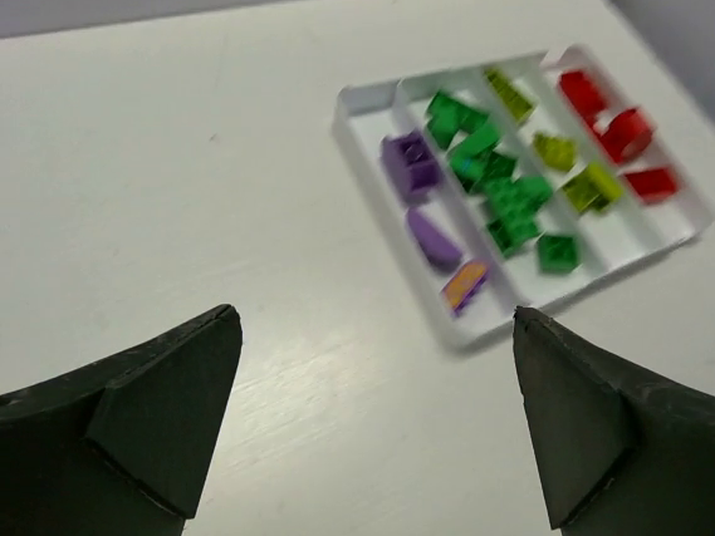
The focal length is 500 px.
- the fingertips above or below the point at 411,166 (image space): below
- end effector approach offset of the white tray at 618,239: 10 in
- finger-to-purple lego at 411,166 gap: 12 in
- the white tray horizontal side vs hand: right
